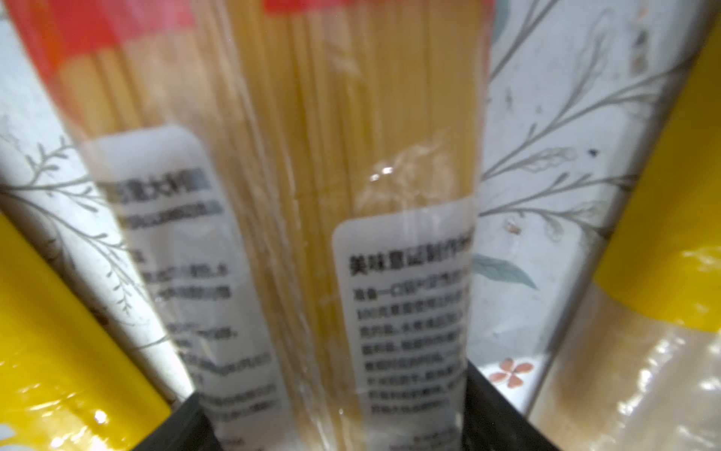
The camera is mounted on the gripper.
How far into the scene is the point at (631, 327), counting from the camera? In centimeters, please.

6.8cm.

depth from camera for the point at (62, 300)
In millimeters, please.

82mm.

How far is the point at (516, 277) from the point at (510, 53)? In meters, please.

0.061m.

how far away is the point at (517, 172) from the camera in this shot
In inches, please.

2.8in.

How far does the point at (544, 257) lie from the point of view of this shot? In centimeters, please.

7.9cm.

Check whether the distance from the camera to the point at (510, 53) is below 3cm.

No.

